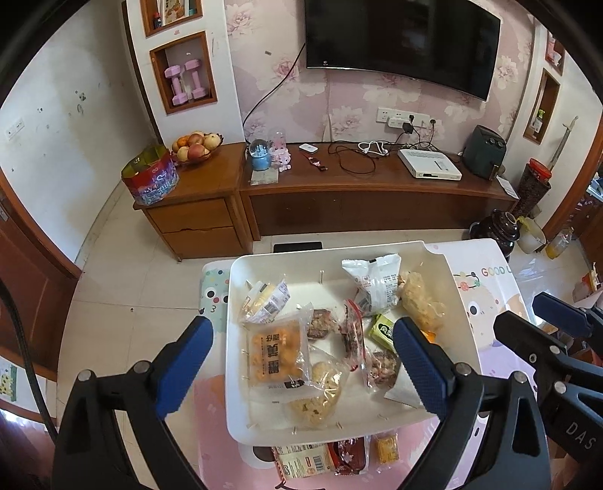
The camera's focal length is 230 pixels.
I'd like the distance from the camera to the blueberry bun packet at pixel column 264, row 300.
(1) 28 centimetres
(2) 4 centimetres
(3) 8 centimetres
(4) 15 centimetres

(1) 28 centimetres

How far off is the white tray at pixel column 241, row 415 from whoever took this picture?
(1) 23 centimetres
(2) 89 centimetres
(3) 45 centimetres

(1) 23 centimetres

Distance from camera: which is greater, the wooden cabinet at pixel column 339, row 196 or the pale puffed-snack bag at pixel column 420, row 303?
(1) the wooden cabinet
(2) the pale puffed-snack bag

(1) the wooden cabinet

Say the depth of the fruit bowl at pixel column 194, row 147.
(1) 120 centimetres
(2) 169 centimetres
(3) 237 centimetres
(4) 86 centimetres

(4) 86 centimetres

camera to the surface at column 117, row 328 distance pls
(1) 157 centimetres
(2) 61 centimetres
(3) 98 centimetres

(3) 98 centimetres

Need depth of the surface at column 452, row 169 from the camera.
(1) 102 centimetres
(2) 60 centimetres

(1) 102 centimetres

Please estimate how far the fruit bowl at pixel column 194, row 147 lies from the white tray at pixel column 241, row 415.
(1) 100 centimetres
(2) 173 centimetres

(1) 100 centimetres

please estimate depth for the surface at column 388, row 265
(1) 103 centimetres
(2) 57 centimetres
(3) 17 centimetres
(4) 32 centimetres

(4) 32 centimetres

